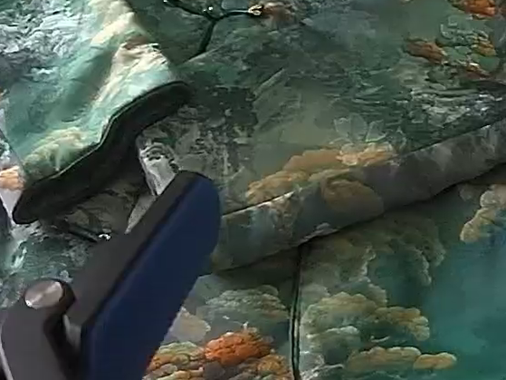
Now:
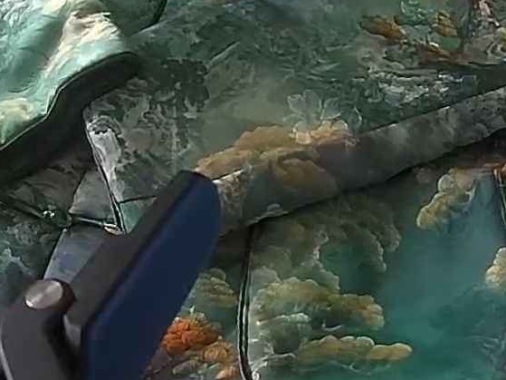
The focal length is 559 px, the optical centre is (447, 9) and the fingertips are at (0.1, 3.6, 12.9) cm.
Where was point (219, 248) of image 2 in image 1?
[271, 266]
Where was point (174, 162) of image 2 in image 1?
[225, 185]
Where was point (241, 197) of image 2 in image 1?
[291, 218]
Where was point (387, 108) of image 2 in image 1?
[430, 128]
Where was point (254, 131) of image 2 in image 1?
[303, 154]
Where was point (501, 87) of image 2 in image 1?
out of view
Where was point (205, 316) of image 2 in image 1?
[258, 331]
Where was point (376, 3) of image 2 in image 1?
[416, 26]
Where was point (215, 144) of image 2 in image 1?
[266, 168]
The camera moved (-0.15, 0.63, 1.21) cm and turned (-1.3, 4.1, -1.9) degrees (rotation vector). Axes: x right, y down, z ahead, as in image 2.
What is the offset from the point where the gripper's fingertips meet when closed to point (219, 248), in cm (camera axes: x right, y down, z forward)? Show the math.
Match in image 1: (271, 266)
Lens distortion: too large to triangulate
Estimated depth ≈ 24.1 cm
Right of the camera ≈ -11.3 cm
Down from the camera ≈ 11.8 cm
From the fingertips = (right, down, depth) − fingertips = (-11.3, 11.8, 24.1) − (0.1, 3.6, 12.9) = (-11.4, 8.2, 11.2) cm
Would closing now pinch that exact spot? no
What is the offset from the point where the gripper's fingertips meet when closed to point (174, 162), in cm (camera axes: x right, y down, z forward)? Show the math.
Match in image 1: (225, 185)
Lens distortion: too large to triangulate
Estimated depth ≈ 24.3 cm
Right of the camera ≈ -13.4 cm
Down from the camera ≈ 7.5 cm
From the fingertips = (right, down, depth) − fingertips = (-13.4, 7.5, 24.3) − (0.1, 3.6, 12.9) = (-13.5, 3.9, 11.4) cm
Would closing now pinch that exact spot? no
